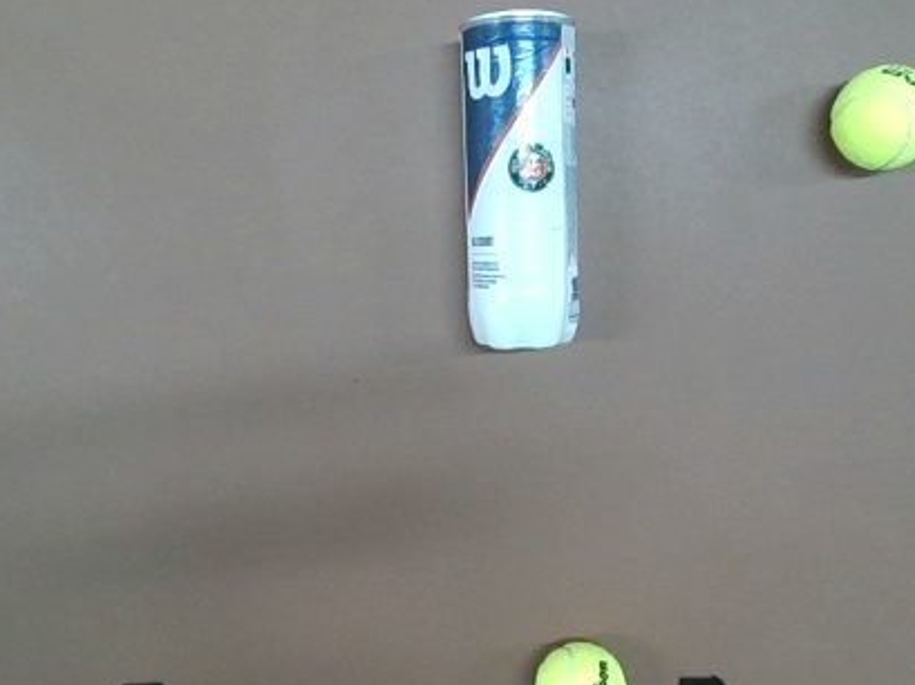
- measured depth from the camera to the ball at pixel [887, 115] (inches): 21.6
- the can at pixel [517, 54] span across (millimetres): 70
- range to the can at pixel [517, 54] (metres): 0.532
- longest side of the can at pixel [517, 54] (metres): 0.209
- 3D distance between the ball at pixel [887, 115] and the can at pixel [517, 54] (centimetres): 23.9
